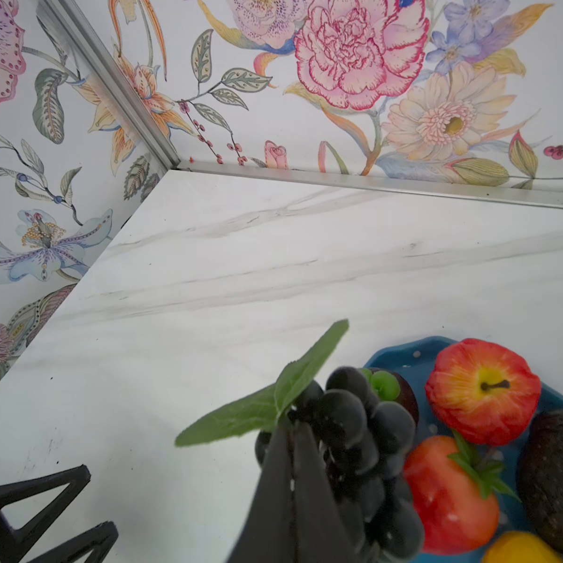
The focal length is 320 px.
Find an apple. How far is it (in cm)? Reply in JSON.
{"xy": [484, 388], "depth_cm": 21.1}
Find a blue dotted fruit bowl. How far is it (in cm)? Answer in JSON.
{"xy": [409, 358], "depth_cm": 29.2}
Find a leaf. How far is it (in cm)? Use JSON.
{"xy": [46, 112], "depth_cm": 48.7}
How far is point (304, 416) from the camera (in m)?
0.103
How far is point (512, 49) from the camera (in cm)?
29.0
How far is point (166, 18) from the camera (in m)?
0.423
